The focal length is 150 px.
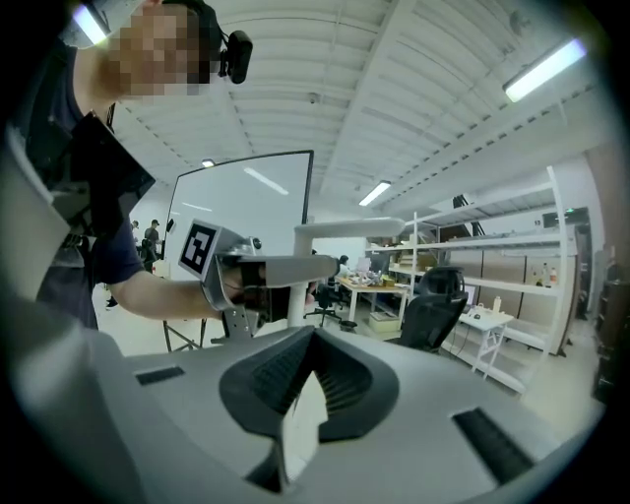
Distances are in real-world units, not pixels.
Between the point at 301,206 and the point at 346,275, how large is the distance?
8.526ft

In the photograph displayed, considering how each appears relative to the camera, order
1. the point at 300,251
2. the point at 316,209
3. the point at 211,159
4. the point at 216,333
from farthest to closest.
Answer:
the point at 316,209, the point at 211,159, the point at 216,333, the point at 300,251

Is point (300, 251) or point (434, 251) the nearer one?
point (300, 251)

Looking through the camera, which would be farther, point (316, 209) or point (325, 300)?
point (316, 209)

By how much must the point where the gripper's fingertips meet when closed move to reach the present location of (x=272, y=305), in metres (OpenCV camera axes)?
(-0.048, 0.022, 0.081)

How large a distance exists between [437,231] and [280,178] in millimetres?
2804

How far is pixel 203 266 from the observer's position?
0.444 ft

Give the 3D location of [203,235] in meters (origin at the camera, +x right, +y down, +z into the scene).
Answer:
(-0.124, -0.015, 0.145)

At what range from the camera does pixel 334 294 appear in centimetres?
235.8

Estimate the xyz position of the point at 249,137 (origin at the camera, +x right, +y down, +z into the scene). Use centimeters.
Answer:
(-102.1, -179.8, 194.5)

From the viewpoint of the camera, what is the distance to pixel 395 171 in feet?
8.210

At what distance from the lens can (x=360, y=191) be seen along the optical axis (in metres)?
3.519

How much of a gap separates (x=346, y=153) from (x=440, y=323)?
8.553 feet

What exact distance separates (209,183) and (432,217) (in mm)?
2609

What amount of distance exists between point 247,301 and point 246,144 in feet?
9.088

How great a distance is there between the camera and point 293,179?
0.734m

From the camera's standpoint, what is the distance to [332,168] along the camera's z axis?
2.509m

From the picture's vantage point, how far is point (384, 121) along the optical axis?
1439 mm

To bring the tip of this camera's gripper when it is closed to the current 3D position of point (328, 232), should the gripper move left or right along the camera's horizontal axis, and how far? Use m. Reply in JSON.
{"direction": "right", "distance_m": 0.023}

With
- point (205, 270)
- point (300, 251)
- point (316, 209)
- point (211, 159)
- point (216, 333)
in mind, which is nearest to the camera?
point (205, 270)

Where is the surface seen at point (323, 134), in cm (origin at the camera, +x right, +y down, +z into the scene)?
(14.9, -169.3, 186.7)

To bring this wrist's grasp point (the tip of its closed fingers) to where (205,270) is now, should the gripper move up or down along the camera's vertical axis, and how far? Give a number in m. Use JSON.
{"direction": "up", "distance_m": 0.031}

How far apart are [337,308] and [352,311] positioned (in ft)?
3.887

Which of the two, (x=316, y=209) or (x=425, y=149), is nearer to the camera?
(x=425, y=149)

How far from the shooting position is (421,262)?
212.1cm

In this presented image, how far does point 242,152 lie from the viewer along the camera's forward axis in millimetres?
2108

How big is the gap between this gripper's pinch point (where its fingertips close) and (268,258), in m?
0.071
